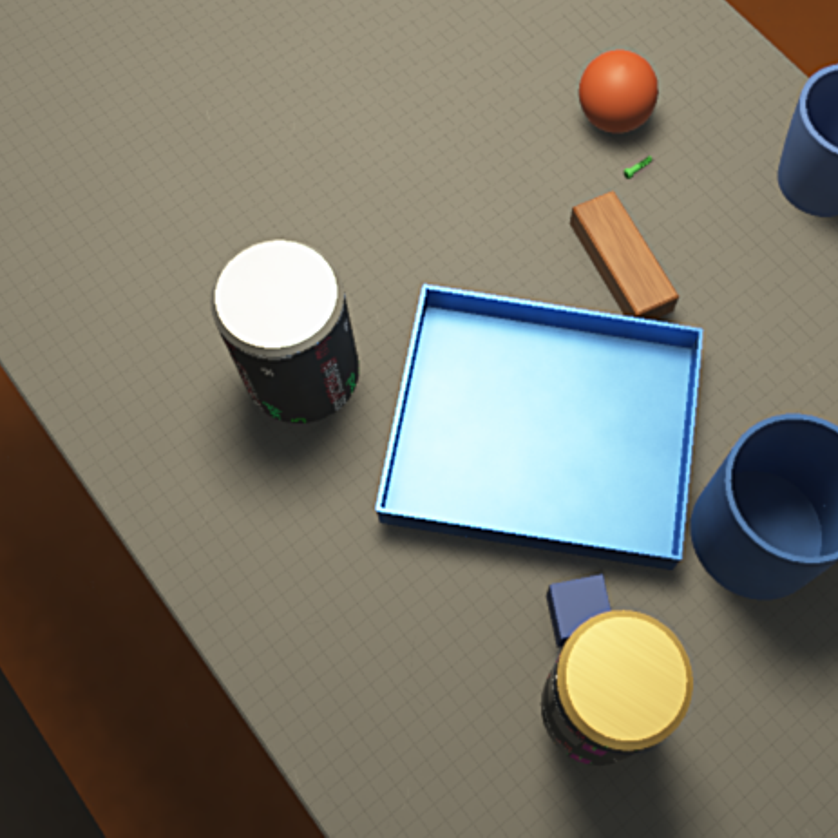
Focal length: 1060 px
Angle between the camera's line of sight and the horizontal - 68 deg
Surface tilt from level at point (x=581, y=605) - 0 deg
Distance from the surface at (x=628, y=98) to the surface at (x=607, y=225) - 3.6 inches
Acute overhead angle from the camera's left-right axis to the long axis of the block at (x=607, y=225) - 65 deg
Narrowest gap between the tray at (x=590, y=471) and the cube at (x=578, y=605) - 0.7 inches
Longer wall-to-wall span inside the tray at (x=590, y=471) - 7.1 inches
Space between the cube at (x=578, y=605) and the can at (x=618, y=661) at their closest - 0.2 inches
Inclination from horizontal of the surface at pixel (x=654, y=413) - 0 deg
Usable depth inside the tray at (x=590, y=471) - 1.0 inches
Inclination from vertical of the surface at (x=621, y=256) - 90 deg
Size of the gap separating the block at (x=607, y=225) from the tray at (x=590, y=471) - 0.2 inches
